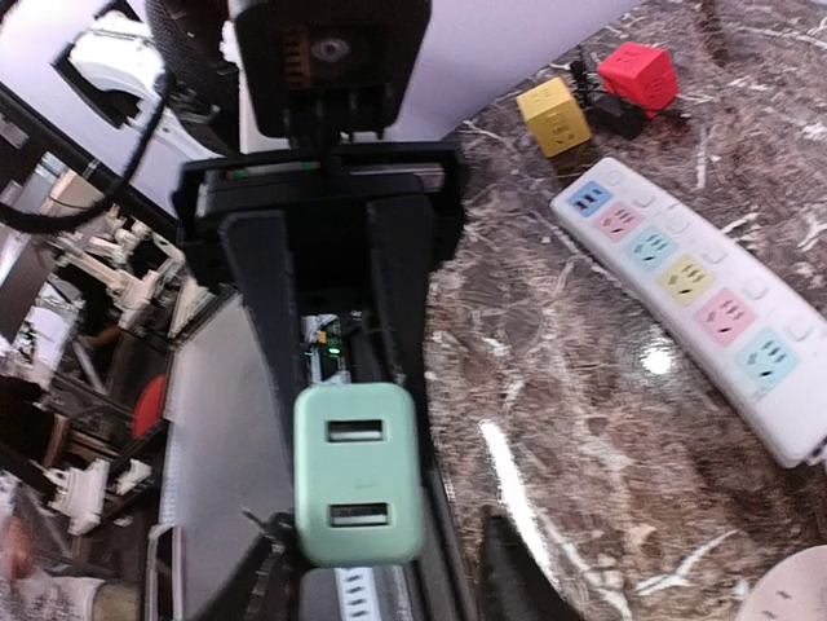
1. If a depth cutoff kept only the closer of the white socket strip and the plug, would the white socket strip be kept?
No
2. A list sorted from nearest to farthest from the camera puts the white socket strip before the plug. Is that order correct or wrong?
Wrong
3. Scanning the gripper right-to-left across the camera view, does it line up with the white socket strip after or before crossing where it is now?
Before
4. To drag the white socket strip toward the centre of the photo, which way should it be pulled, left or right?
Left
